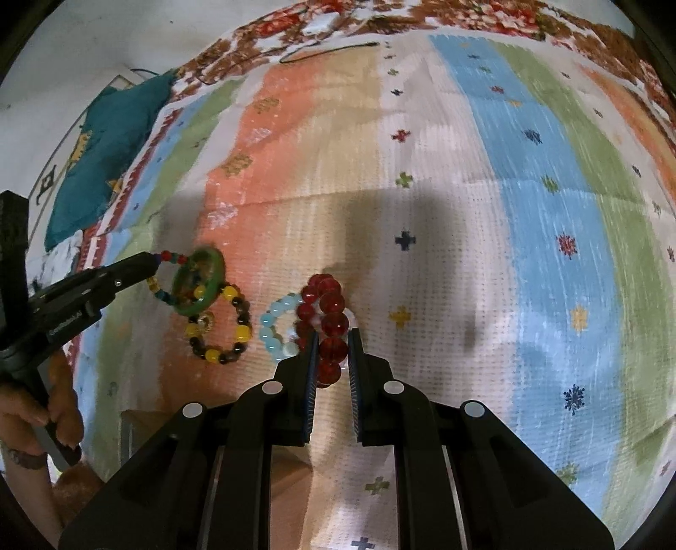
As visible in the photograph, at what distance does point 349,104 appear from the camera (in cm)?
27.7

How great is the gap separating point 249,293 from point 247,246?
0.05 m

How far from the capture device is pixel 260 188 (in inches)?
10.17

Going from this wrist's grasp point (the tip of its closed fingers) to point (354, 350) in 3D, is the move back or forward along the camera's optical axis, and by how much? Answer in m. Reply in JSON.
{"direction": "back", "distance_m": 0.027}

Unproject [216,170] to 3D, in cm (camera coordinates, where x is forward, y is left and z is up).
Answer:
(28.5, 15.2, 13.4)

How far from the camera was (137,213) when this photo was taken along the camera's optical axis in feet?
1.15

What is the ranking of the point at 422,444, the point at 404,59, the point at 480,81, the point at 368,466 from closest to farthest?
the point at 422,444 < the point at 368,466 < the point at 480,81 < the point at 404,59

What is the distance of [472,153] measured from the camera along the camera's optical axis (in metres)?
0.19

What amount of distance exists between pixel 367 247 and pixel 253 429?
160 mm

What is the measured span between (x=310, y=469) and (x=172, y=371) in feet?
0.53

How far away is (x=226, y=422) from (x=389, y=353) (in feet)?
0.40

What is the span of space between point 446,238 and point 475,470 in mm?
160

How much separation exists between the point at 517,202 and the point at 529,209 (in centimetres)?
1.2

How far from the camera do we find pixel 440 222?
184 millimetres

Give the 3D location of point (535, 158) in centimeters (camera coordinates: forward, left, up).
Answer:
(17.3, -18.7, 11.2)

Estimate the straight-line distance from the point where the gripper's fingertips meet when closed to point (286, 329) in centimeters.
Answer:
7.4

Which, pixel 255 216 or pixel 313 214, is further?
pixel 255 216

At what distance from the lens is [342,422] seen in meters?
0.15

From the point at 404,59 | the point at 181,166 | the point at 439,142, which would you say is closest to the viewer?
the point at 439,142

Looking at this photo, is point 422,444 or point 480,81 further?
point 480,81

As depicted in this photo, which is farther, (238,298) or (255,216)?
(255,216)

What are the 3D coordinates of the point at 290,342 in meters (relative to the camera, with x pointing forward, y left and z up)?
(0.186, 0.034, -0.048)

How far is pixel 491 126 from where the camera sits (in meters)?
0.20

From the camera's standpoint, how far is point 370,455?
0.14 m

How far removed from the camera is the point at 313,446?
0.15 m

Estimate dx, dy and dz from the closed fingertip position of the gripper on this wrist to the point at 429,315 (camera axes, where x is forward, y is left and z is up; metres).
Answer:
(0.036, -0.061, 0.011)

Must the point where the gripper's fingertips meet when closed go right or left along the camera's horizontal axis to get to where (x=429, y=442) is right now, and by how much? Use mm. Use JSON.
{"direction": "right", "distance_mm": 23}
